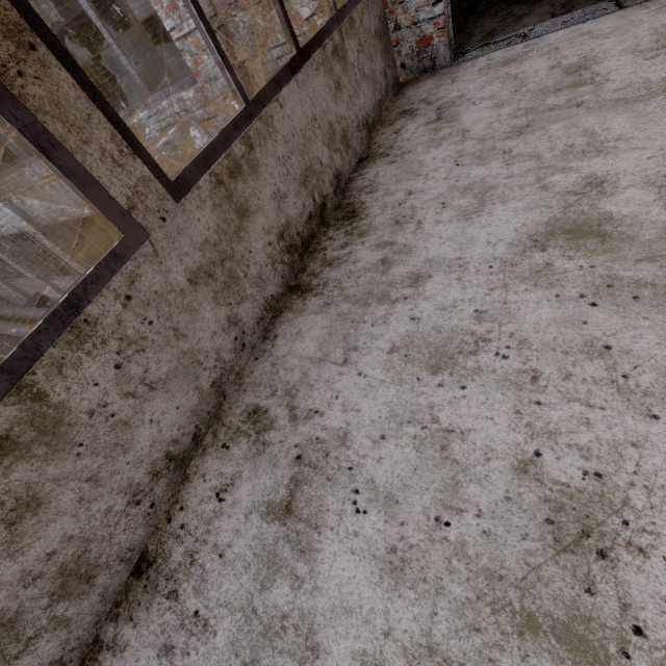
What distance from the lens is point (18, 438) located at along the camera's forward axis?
3.49ft

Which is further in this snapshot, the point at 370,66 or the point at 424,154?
the point at 370,66

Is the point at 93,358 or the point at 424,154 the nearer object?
the point at 93,358

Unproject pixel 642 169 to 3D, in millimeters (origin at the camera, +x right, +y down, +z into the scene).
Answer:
(1510, -799, 1624)

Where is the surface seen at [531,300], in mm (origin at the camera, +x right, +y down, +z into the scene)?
(855, -141, 1437)

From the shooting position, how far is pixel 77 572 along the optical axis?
124 centimetres

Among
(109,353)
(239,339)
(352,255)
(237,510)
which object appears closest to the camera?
(109,353)

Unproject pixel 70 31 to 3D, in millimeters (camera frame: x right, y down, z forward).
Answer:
(-12187, -13973, 15445)

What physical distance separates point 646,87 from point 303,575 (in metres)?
3.12

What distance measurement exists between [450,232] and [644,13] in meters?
2.54

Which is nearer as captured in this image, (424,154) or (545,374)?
(545,374)

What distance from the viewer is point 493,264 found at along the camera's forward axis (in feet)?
5.34

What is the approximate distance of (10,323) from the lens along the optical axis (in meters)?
14.2

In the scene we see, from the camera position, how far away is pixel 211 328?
1.68 metres

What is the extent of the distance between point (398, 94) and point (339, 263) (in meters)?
2.48

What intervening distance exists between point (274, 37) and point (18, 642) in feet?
16.3

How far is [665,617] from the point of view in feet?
2.62

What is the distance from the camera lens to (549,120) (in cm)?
215

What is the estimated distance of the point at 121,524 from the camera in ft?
4.46

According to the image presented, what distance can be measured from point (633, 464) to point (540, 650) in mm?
570

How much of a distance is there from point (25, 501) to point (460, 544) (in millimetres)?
1407

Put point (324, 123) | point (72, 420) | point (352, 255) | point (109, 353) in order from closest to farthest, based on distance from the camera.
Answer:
point (72, 420) → point (109, 353) → point (352, 255) → point (324, 123)

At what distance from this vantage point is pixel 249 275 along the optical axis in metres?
1.88
